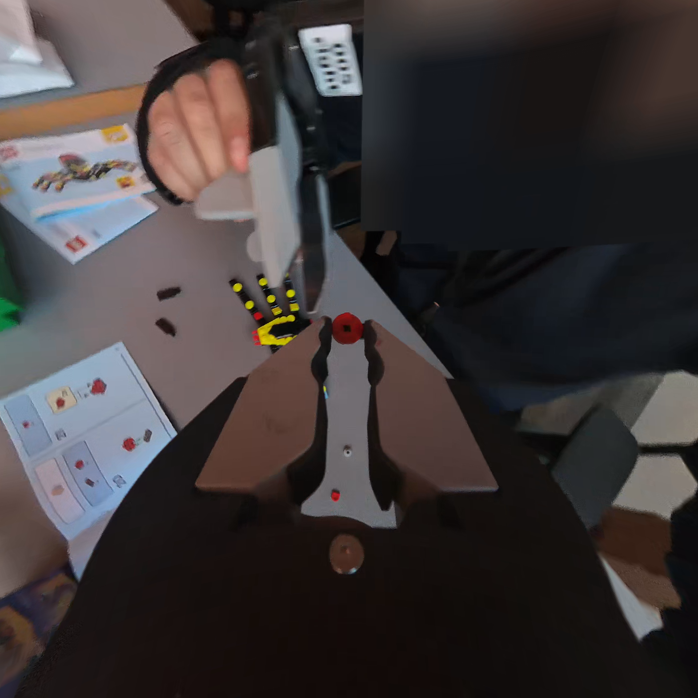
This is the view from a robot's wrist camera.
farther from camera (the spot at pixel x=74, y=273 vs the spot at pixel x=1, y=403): spot at pixel x=74, y=273
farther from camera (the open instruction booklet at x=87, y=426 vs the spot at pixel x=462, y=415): open instruction booklet at x=87, y=426
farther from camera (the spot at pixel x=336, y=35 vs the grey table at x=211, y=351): grey table at x=211, y=351
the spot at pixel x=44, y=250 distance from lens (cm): 29.5
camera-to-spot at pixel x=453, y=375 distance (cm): 39.3
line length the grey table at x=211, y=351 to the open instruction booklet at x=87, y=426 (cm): 11.9
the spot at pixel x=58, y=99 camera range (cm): 32.3
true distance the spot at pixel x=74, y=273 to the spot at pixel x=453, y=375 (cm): 44.2
